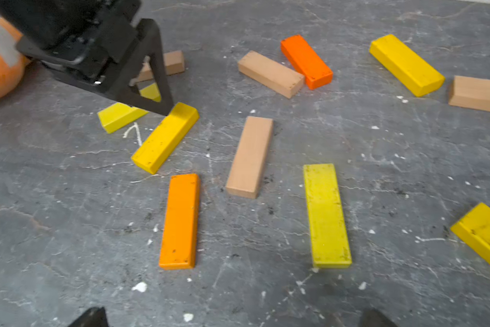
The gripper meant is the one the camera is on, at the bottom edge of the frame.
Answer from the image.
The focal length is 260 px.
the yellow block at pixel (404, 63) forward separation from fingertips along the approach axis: 27 cm
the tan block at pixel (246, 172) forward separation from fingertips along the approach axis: 17 cm
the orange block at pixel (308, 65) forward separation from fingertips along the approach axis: 29 cm
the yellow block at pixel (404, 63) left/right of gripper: Right
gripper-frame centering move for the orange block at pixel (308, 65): Right by 9 cm, then up by 5 cm
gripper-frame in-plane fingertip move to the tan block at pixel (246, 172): Right by 1 cm, then down by 3 cm
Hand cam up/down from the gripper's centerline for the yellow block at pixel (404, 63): Up
